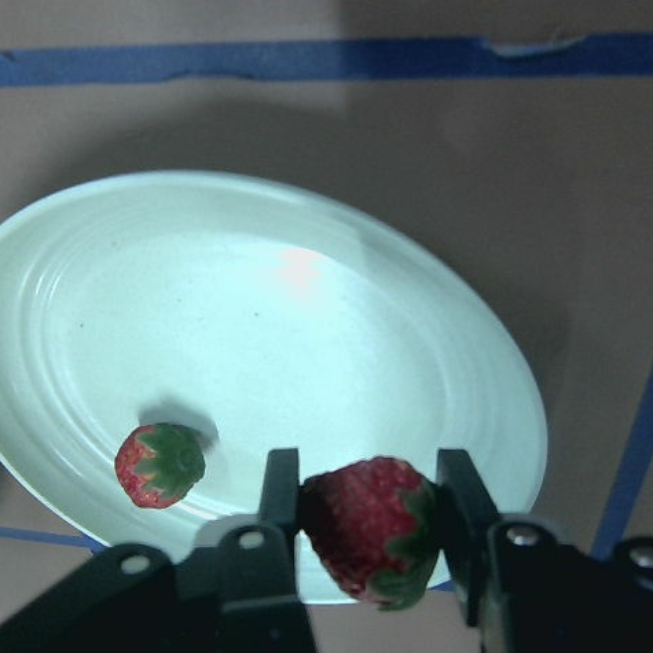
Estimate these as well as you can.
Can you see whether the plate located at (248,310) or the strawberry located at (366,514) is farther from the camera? The plate
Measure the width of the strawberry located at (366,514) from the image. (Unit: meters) Approx. 0.027 meters
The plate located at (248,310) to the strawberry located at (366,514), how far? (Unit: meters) Approx. 0.091 meters
